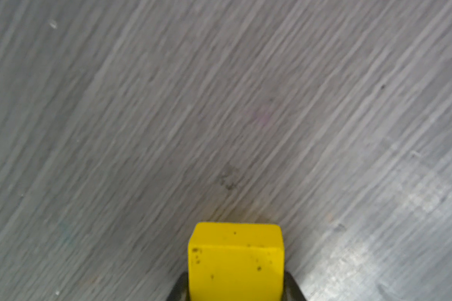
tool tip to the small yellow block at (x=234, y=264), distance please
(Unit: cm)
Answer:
2.3
